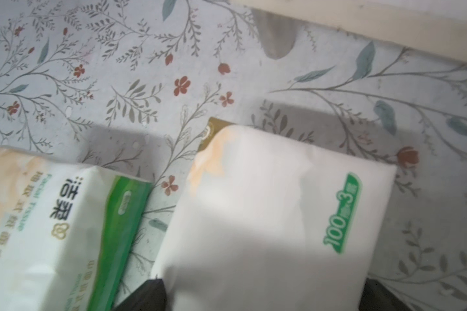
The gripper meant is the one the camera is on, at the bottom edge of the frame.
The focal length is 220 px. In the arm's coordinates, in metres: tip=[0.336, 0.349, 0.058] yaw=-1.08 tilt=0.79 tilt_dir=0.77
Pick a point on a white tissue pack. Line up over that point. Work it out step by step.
White tissue pack: at (247, 224)
Where the gripper would land: (280, 277)
Gap right in the picture ≈ -0.002 m
Gap up in the picture ≈ 0.027 m
Picture right, in the arm's axes = (cos(yaw), sin(yaw)) = (cos(-1.08), sin(-1.08)) = (0.471, -0.882)
Picture up, in the arm's axes = (-sin(yaw), cos(yaw)) = (0.882, 0.471)
Move = gap right × picture right + gap up × picture up = -0.002 × (0.471, -0.882) + 0.027 × (0.882, 0.471) = (0.023, 0.014) m
Target = tip + move = (0.336, 0.349) + (0.023, 0.014) = (0.359, 0.363) m
Length of the move = √(0.023² + 0.014²) = 0.027 m
Lined up to begin with (within 0.02 m)? 0.027 ≥ 0.02, so no
